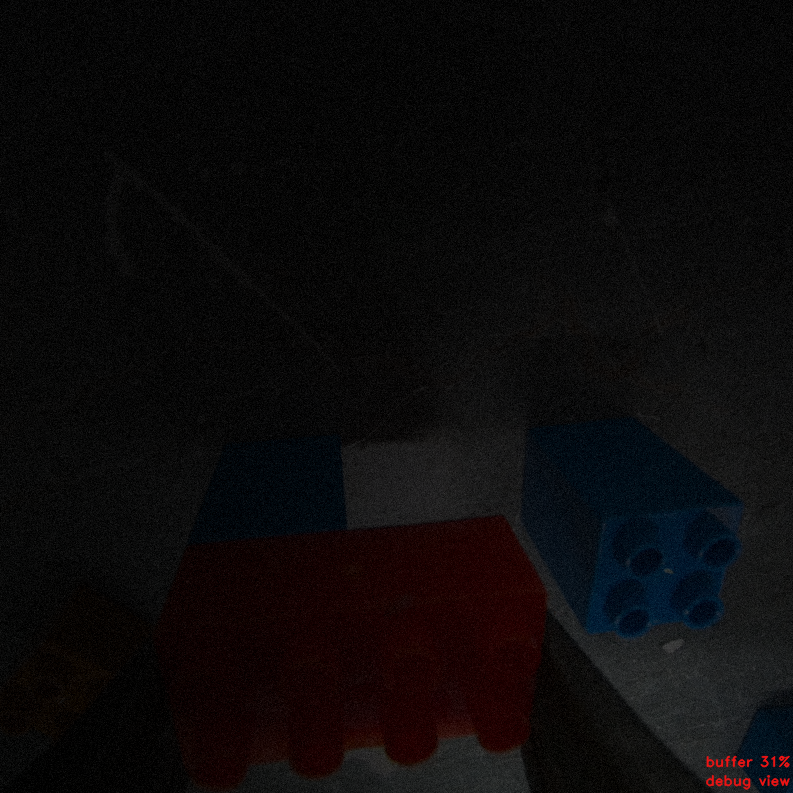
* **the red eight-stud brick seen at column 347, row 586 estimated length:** 61 mm
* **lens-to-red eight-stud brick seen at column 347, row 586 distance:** 73 mm
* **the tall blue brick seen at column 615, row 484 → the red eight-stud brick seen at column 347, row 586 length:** 67 mm
